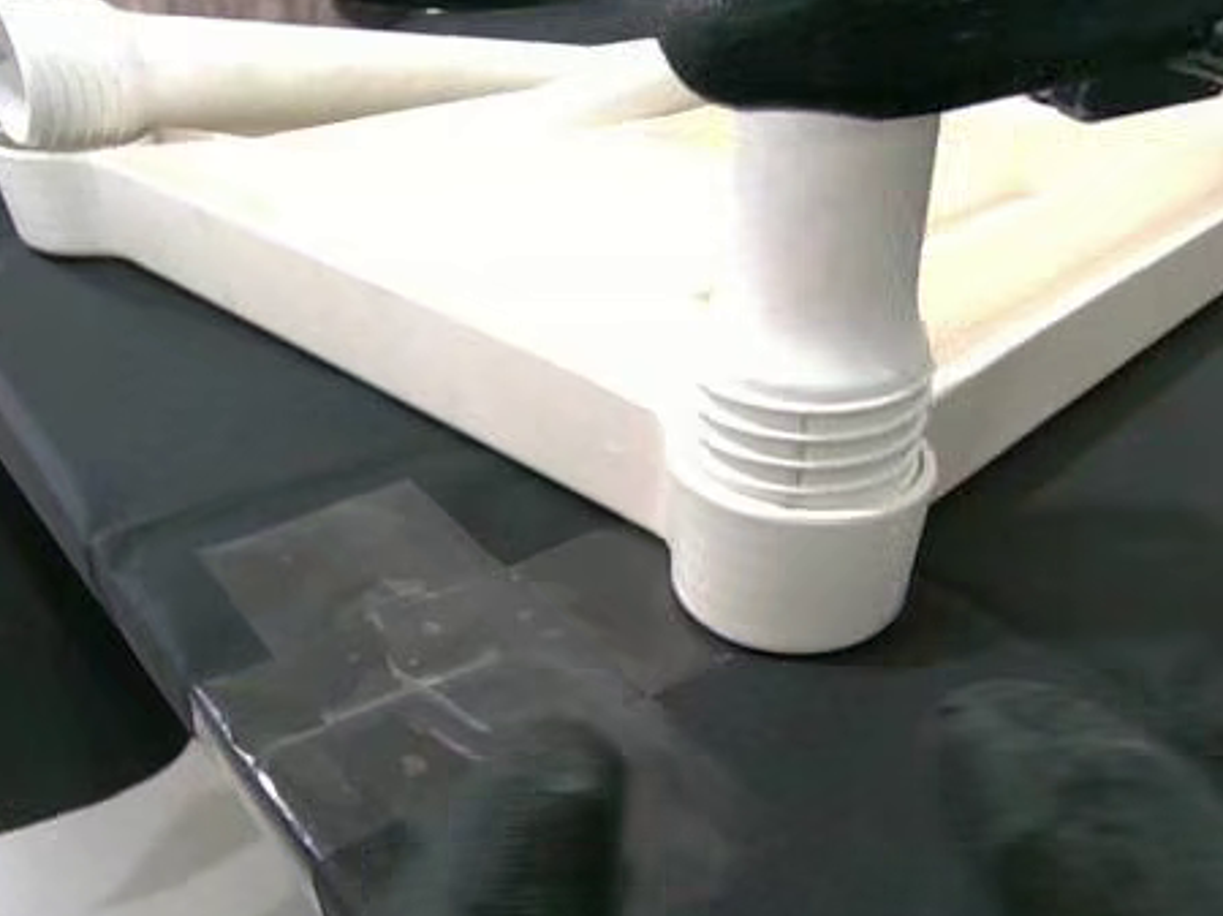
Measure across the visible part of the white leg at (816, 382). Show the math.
True size ≈ 4.3 cm
Endpoints: (703, 382), (931, 384)
Size in the image = √((931 - 703)² + (384 - 382)²) = 228 px
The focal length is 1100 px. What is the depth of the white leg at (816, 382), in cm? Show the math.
Depth = focal length × true size / size in the image = 1100 × 4.3 / 228 = 20.7 cm
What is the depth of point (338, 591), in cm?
24.3
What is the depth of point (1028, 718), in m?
0.088
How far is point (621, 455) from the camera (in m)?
0.256
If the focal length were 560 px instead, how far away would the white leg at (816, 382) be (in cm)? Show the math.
Depth = focal length × true size / size in the image = 560 × 4.3 / 228 = 10.6 cm
